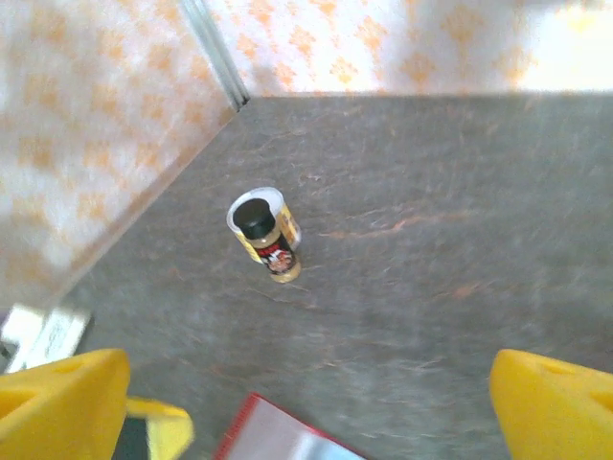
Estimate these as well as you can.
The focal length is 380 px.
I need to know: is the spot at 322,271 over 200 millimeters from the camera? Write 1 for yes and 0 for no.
1
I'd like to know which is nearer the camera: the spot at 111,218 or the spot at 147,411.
The spot at 147,411 is closer.
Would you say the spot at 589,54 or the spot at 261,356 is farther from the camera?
It's the spot at 589,54.
